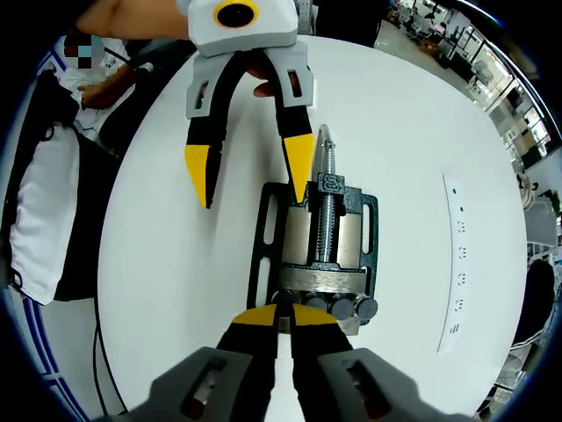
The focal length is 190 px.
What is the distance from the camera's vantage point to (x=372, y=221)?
0.198m

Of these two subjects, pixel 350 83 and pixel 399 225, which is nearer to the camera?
pixel 399 225

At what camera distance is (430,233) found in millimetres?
199

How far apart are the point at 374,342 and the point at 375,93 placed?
403 millimetres

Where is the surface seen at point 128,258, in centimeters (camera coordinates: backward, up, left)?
(-19.3, -6.1, 22.5)

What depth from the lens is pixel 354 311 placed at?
0.127 meters

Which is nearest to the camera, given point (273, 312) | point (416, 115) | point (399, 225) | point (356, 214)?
point (273, 312)

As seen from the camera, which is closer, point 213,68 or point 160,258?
point 213,68

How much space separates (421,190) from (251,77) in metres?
0.347

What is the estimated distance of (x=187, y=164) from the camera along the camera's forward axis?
0.407 feet

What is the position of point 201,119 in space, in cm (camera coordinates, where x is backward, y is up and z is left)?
(-11.6, 7.4, 6.3)

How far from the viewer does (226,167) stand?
223mm

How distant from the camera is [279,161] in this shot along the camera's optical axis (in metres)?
0.224

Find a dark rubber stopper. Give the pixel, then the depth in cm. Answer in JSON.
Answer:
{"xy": [337, 307], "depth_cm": 12.5}

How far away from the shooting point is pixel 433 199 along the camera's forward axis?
0.693ft

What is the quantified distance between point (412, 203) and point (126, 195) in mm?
431

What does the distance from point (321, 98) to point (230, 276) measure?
29.1cm

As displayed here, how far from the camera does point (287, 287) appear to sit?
0.480 ft
